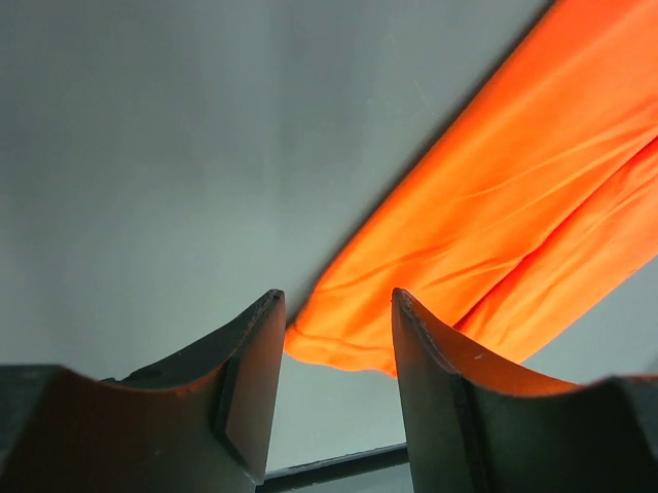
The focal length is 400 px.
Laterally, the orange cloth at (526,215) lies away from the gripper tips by 10.8 centimetres to the right.
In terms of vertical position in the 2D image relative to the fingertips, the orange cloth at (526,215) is further up.
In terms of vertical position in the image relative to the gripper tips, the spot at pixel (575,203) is further up.
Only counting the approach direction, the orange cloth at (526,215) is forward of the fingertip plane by 8.1 centimetres.
